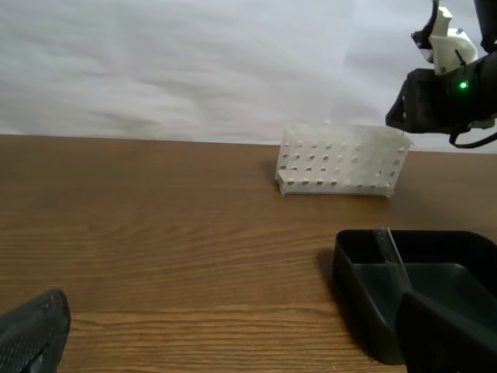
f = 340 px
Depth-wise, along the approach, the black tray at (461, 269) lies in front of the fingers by 24.6 centimeters.
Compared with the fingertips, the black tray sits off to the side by 25.1 centimeters right.
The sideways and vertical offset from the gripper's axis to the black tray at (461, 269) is 25.1 centimeters right and 18.2 centimeters down.
